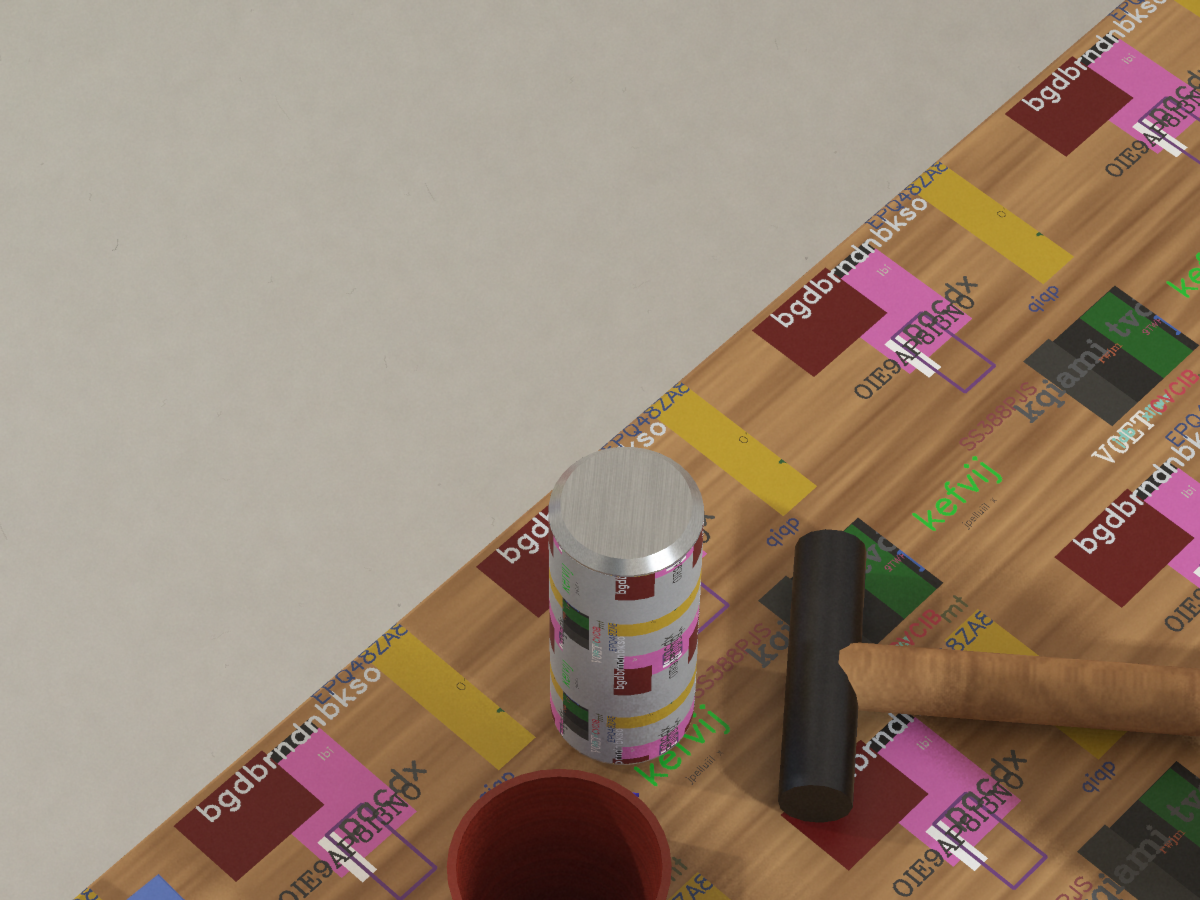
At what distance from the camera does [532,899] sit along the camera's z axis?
50.98 inches

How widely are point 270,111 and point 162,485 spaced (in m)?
0.33

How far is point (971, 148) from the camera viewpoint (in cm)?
153.8

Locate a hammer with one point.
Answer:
[931,683]

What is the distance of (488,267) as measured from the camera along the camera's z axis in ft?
8.49

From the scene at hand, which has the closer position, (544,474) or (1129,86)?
(1129,86)

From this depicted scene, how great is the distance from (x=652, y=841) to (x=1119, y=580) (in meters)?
0.27

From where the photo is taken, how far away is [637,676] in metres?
1.31

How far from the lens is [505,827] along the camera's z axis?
4.120ft

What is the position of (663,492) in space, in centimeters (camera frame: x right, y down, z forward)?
(2.2, 1.4, 127.6)

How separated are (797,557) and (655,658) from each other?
0.11 meters

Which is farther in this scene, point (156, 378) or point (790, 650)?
point (156, 378)

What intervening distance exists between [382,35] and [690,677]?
56.37 inches

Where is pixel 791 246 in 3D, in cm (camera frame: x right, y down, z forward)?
(13.3, -14.1, 260.1)

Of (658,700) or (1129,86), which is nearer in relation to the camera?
(658,700)

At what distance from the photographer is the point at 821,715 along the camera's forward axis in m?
1.35

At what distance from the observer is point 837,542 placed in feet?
4.57

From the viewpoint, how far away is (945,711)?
4.486ft
